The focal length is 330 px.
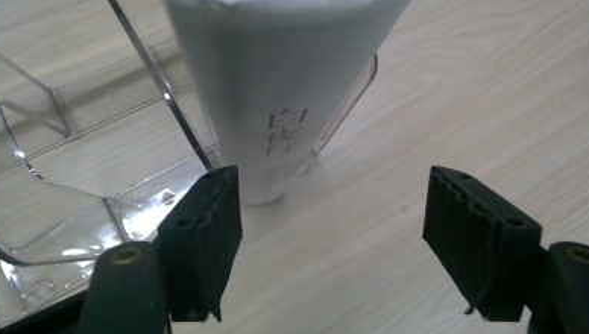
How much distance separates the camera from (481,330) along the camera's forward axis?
25.5 centimetres

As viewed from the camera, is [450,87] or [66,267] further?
[450,87]

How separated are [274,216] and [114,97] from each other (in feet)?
0.51

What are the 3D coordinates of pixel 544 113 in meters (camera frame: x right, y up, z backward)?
(0.233, 0.050, -0.300)

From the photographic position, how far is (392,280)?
0.26 meters

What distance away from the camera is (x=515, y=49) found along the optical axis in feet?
1.02

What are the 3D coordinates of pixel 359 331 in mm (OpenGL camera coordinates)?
(49, -124, -245)

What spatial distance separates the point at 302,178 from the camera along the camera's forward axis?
262 mm

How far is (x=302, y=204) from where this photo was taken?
0.850 feet

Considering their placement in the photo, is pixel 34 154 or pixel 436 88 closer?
pixel 34 154

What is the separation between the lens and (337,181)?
265 millimetres

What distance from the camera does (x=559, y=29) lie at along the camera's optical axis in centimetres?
32.0

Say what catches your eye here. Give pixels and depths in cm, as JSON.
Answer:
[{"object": "rack", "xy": [72, 176], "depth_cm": 24.3}]

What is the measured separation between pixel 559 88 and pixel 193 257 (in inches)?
14.76

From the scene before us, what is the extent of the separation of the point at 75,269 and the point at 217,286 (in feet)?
0.68

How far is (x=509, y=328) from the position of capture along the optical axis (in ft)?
0.84

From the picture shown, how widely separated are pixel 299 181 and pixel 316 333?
0.11 m

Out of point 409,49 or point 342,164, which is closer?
point 342,164
